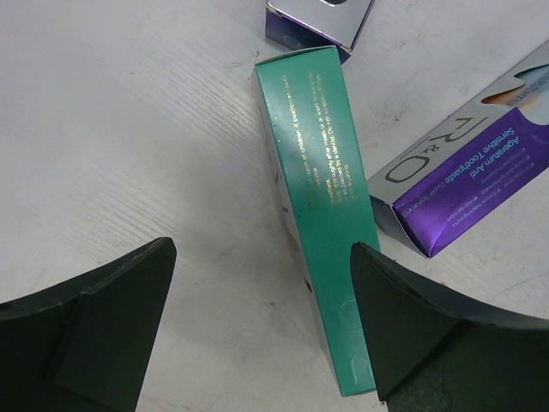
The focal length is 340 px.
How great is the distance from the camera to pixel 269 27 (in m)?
0.178

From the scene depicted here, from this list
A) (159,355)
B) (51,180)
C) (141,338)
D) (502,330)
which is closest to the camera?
(502,330)

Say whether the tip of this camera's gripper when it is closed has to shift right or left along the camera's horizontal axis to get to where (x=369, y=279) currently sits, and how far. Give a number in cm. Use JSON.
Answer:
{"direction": "right", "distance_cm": 4.0}

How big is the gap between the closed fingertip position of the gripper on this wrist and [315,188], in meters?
0.043

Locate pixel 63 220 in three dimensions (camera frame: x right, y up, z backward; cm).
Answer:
(-12.8, -0.6, -20.4)

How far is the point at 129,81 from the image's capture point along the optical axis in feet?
0.640

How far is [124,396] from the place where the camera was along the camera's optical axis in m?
0.104

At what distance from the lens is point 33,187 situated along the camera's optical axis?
7.85 inches

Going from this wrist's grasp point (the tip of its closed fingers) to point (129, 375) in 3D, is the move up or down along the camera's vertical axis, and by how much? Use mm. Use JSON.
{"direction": "down", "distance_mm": 36}

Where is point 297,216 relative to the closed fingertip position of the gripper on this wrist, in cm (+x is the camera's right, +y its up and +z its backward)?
(1.7, 1.4, -2.1)

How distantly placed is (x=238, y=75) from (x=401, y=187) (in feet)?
0.374

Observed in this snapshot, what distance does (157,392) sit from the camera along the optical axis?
229mm

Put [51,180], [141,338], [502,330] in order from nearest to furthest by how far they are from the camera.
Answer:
[502,330] → [141,338] → [51,180]

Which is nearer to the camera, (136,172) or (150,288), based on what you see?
(150,288)

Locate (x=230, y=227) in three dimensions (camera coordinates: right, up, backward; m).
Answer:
(-0.027, -0.011, -0.215)

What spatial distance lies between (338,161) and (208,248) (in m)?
0.101

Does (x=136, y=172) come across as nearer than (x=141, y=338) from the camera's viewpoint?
No

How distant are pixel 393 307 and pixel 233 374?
171 mm

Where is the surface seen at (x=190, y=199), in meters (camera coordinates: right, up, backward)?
(-0.051, 0.006, -0.210)

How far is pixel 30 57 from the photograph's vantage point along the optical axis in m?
0.188

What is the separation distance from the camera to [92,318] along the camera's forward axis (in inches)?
3.32

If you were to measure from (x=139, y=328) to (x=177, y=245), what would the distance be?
0.337 ft

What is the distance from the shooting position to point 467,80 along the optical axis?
0.701 ft

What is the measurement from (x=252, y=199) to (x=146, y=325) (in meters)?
0.110

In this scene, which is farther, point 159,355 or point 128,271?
point 159,355

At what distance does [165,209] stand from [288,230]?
78mm

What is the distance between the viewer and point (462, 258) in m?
0.235
